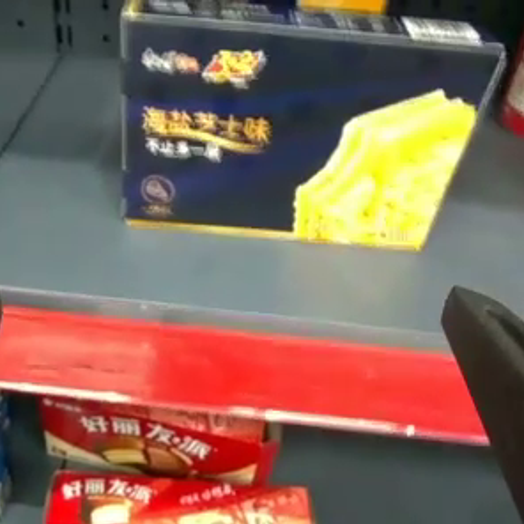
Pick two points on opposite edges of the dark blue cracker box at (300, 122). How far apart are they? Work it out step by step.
Real size ≈ 16.6 cm
Opposite edges: (125, 107), (469, 138)
Apparent size = √((469 - 125)² + (138 - 107)²) = 345 px
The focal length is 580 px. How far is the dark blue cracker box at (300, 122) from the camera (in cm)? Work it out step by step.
Distance from the camera = focal length × real size / apparent size = 580 × 16.6 / 345 = 27.9 cm
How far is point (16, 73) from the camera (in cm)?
44.9
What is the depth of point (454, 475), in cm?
70.7
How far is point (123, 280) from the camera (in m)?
0.289
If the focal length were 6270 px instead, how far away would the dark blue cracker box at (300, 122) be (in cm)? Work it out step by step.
Distance from the camera = focal length × real size / apparent size = 6270 × 16.6 / 345 = 301.7 cm
